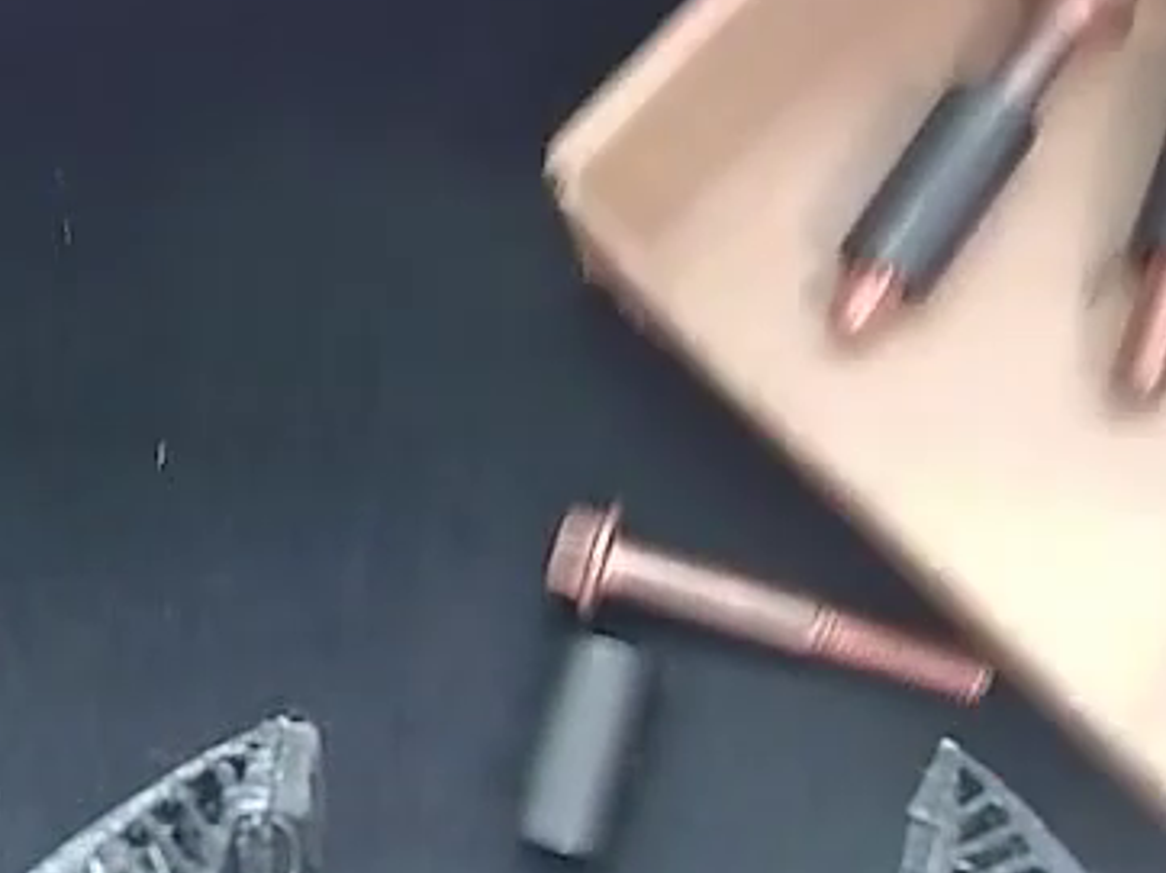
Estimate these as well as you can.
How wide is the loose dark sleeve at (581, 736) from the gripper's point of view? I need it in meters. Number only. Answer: 0.014
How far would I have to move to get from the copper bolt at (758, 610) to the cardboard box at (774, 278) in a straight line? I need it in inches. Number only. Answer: 2.3
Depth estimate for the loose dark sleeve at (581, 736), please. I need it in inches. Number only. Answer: 9.6
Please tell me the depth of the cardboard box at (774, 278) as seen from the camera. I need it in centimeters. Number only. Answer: 25.8
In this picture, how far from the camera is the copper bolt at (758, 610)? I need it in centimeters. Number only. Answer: 24.6
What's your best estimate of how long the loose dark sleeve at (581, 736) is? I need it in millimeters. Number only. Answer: 38
